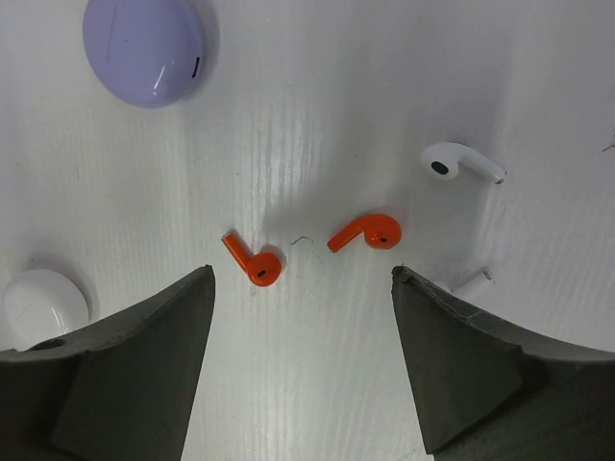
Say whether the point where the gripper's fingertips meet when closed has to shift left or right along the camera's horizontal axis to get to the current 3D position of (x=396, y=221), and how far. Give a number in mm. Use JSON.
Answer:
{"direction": "right", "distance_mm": 39}

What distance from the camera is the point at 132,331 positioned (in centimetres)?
8.3

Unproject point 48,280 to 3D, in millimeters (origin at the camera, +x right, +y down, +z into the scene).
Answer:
(-144, 27, 207)

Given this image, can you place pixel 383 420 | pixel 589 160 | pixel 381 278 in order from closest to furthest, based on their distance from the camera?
1. pixel 589 160
2. pixel 381 278
3. pixel 383 420

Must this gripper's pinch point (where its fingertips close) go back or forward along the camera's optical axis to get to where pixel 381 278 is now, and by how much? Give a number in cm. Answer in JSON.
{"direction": "forward", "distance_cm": 2.0}

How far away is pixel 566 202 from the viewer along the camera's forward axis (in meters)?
0.141

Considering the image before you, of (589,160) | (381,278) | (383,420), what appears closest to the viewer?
(589,160)

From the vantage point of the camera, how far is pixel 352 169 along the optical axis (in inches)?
6.20

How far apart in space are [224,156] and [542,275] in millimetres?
144

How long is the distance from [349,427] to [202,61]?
19.4cm

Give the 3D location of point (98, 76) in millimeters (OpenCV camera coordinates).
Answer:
(-86, -64, 153)

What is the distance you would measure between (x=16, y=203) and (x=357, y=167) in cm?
19.2

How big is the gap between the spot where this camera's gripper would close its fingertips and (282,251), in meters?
0.031

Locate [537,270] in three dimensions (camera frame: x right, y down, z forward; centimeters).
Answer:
(9.4, 1.6, 15.2)

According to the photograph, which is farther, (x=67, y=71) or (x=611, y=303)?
(x=67, y=71)

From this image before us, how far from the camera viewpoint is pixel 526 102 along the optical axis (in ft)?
0.441

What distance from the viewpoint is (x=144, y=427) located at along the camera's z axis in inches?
3.33

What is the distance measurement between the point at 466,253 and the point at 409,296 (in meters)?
0.047

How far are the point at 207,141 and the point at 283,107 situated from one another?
0.130 feet

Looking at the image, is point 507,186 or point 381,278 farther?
point 381,278

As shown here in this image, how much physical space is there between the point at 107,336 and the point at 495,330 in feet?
0.278

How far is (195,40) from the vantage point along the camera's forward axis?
0.475 ft

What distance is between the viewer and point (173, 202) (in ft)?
0.603

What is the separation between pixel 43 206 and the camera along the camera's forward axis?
20.5 cm

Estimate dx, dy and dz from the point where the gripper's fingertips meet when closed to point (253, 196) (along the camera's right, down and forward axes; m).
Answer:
(-0.023, -0.033, 0.023)

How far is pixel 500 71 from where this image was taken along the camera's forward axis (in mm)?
133
